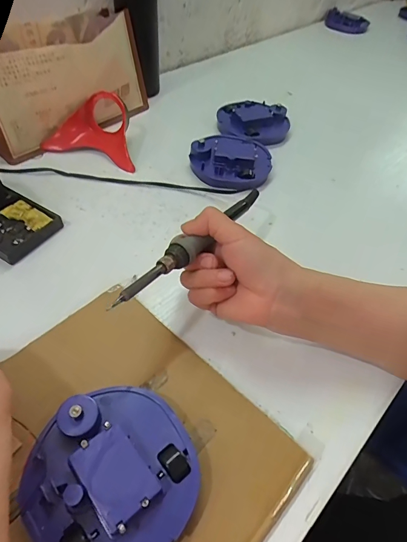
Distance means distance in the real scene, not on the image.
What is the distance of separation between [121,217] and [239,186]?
0.15 m

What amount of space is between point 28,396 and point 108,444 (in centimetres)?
8.5

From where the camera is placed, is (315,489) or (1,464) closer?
(1,464)

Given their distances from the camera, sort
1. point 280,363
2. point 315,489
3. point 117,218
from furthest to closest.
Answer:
point 117,218 > point 280,363 > point 315,489

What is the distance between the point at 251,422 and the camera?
0.908ft

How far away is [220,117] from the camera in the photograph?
555 millimetres

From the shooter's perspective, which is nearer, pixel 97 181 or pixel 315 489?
pixel 315 489

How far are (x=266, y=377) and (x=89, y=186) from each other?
0.31m

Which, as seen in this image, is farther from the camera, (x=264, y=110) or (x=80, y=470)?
(x=264, y=110)

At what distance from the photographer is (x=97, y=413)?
24.8 cm

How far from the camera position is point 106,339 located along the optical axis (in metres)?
0.31

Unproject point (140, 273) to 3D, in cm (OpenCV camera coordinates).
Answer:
(-6.5, 0.2, 37.0)

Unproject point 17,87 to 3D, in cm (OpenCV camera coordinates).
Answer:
(-22.2, -22.0, 43.0)

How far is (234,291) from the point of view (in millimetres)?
298

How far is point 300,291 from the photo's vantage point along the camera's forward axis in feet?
0.90

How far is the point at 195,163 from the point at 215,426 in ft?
1.08

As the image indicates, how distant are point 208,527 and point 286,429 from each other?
0.09 m

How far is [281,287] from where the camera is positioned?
0.27 m

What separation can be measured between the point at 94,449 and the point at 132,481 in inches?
1.26

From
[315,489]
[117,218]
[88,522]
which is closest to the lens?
[88,522]

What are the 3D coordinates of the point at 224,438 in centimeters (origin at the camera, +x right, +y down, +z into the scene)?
(1.6, 12.5, 26.7)

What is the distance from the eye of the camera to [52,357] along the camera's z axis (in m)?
0.30

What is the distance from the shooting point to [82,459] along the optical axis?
0.23 m
